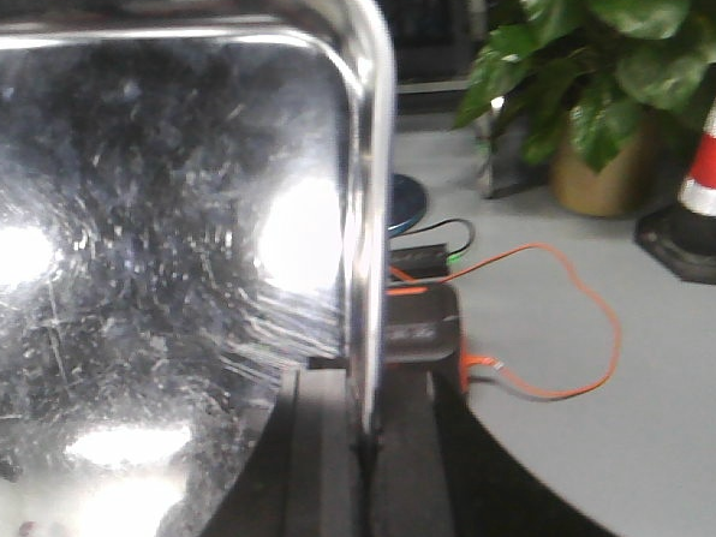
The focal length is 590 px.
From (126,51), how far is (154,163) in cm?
3.8

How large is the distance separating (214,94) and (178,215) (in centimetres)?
4.0

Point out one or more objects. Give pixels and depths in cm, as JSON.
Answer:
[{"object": "silver tray", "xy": [153, 248], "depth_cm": 18.6}]

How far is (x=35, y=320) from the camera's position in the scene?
0.189 meters

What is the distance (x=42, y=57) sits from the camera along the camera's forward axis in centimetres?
19.1

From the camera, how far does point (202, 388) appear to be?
7.13 inches

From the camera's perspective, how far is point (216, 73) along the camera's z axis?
0.605 feet

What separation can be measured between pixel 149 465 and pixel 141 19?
13.7 cm

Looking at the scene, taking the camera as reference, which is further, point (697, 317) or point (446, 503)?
point (697, 317)

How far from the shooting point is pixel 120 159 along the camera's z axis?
18.9 cm

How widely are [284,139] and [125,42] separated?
0.064 metres

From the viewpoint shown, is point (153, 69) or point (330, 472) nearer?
point (330, 472)

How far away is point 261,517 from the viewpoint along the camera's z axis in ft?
0.260

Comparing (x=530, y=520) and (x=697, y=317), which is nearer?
(x=530, y=520)

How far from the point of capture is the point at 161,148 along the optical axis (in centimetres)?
18.6

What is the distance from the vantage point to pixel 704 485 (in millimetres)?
1025

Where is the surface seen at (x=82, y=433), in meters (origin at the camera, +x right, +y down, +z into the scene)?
(-0.085, 0.051, 0.187)

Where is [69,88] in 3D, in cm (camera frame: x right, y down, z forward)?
(-9.3, -5.8, 19.1)
